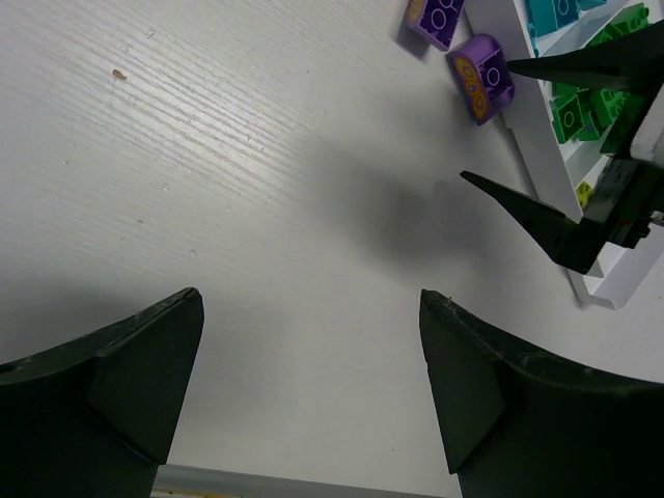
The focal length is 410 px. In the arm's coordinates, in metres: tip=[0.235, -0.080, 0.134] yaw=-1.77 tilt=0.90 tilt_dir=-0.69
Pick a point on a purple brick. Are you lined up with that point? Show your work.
Purple brick: pixel (478, 62)
Where the gripper would land, going straight down: (217, 259)
Error right in the picture: about 0.192 m
Error up in the picture: about 0.139 m
Picture right, in the arm's axes = (cos(yaw), sin(yaw)) = (cos(-1.77), sin(-1.77)) = (-0.198, -0.980)
Picture up, in the arm's axes = (-sin(yaw), cos(yaw)) = (0.980, -0.198)
Move = error right * picture right + error up * picture up = 0.192 * (-0.198, -0.980) + 0.139 * (0.980, -0.198) = (0.098, -0.216) m
Target = tip + move = (0.235, -0.080) + (0.098, -0.216) = (0.333, -0.296) m
Distance to move = sqrt(0.098^2 + (-0.216)^2) = 0.237 m
Lined up (within 0.02 m)? 0.237 >= 0.02, so no
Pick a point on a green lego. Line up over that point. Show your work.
Green lego: pixel (568, 119)
Where the gripper would land, going straight down: (217, 259)
Error right in the picture: about 0.304 m
Error up in the picture: about 0.107 m
Picture right, in the arm's axes = (cos(yaw), sin(yaw)) = (cos(-1.77), sin(-1.77)) = (-0.198, -0.980)
Picture up, in the arm's axes = (-sin(yaw), cos(yaw)) = (0.980, -0.198)
Move = error right * picture right + error up * picture up = 0.304 * (-0.198, -0.980) + 0.107 * (0.980, -0.198) = (0.045, -0.319) m
Target = tip + move = (0.235, -0.080) + (0.045, -0.319) = (0.280, -0.399) m
Distance to move = sqrt(0.045^2 + (-0.319)^2) = 0.322 m
Lined up to begin with (within 0.02 m)? 0.322 >= 0.02, so no
